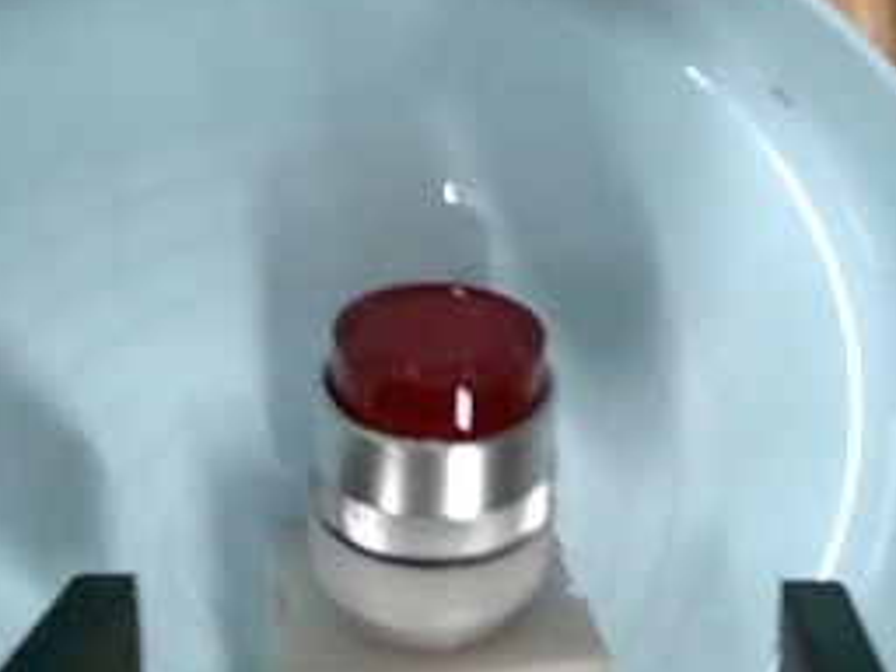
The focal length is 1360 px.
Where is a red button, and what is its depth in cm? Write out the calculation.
Pixel: (435, 362)
Endpoints: (330, 362), (544, 362)
Apparent span = 544 - 330 = 214 px
Physical span ≈ 2.4 cm
Distance = focal length × physical span / apparent span = 1360 × 2.4 / 214 = 15.3 cm
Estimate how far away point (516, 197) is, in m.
0.161
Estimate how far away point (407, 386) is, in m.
0.147
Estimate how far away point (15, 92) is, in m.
0.142
